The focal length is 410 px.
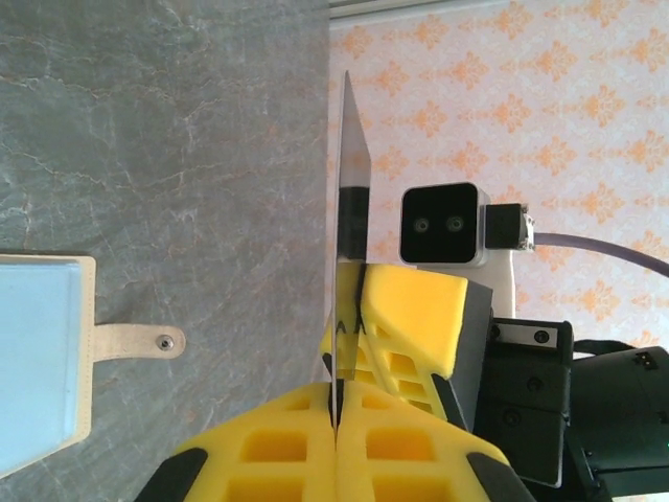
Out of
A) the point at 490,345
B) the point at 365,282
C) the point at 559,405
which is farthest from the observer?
the point at 490,345

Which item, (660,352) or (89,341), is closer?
(660,352)

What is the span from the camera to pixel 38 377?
207 millimetres

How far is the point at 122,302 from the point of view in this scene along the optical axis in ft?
0.869

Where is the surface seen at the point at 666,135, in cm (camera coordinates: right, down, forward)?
(46.0, -15.9, 55.6)

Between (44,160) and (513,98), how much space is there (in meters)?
0.621

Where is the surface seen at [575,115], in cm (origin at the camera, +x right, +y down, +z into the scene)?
(35.8, -19.9, 59.4)

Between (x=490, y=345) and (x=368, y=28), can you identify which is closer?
(x=490, y=345)

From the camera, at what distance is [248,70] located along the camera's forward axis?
0.413 metres

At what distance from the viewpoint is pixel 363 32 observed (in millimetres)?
701

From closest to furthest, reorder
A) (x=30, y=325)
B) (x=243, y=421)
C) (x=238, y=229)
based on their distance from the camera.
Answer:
(x=243, y=421) → (x=30, y=325) → (x=238, y=229)

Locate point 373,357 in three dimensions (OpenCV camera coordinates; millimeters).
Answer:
(14, 34, 134)

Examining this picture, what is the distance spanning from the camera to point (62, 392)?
22.3cm

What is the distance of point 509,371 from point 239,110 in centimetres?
33.8

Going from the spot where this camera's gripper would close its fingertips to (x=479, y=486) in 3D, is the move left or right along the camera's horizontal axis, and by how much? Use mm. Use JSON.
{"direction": "right", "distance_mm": 19}

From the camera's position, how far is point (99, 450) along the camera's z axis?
0.249 meters

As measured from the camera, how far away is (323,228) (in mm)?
652

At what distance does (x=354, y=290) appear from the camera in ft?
0.376

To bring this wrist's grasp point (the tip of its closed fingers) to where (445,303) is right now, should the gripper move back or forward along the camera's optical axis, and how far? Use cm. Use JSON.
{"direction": "forward", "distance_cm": 3.5}

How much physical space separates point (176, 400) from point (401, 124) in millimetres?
539

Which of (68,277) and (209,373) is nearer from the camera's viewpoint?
(68,277)

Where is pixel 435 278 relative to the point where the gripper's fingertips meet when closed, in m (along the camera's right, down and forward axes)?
(0.033, -0.026, 0.038)

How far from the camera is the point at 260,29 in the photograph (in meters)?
0.436

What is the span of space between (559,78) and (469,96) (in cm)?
12.7

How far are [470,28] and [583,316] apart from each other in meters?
0.469

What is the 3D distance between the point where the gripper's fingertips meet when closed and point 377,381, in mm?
51

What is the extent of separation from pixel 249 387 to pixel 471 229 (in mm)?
312
